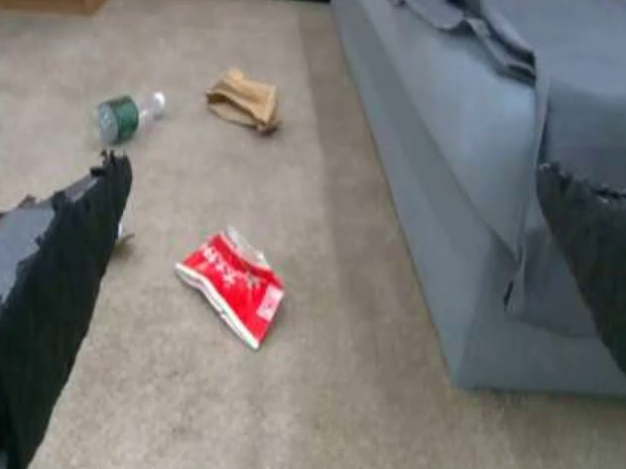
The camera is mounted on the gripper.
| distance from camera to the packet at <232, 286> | 68.6 cm |
